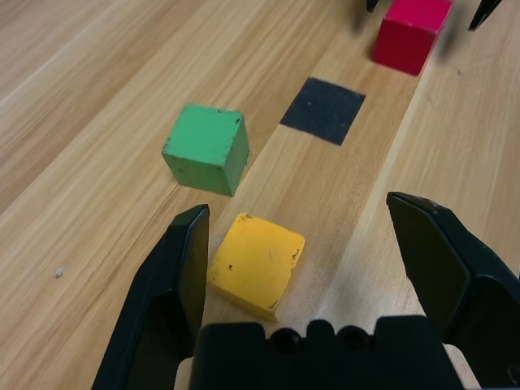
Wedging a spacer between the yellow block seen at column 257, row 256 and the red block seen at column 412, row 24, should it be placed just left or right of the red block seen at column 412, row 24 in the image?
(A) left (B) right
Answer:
(A)
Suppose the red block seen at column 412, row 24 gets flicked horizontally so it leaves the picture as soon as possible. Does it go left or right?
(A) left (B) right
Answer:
(B)
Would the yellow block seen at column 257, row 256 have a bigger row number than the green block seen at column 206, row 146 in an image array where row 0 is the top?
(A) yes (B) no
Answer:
(A)
